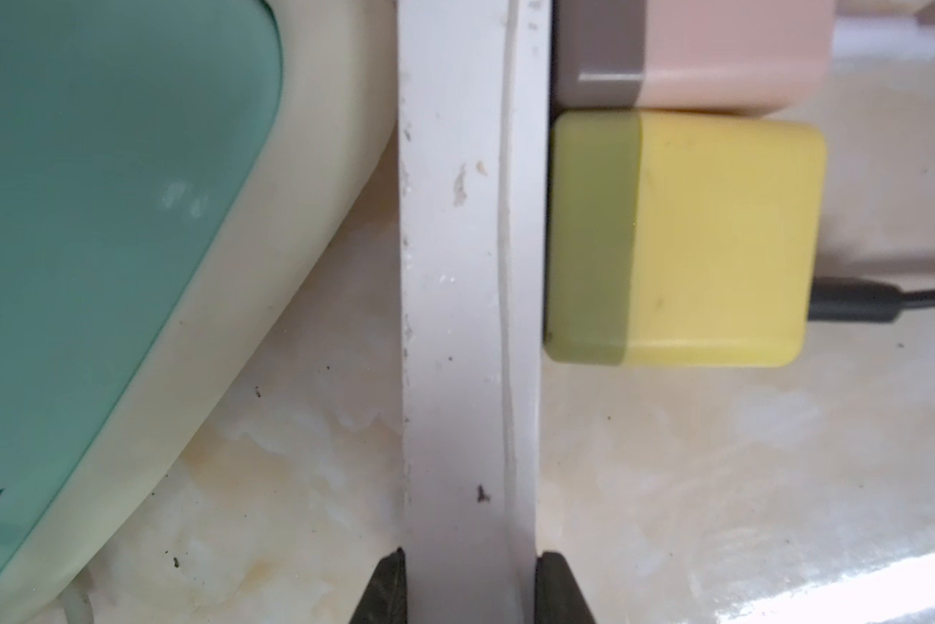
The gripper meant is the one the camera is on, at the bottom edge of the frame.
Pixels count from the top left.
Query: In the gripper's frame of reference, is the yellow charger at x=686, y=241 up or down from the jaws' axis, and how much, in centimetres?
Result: up by 6.2
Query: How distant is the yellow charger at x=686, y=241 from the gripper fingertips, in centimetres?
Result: 7.3
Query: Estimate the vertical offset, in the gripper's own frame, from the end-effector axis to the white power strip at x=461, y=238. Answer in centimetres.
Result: up by 6.4
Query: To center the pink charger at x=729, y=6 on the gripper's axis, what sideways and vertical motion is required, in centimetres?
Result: right by 4.1; up by 9.4
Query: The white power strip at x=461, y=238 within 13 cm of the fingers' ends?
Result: Yes.
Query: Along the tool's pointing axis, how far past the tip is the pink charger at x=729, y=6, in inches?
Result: 0.9
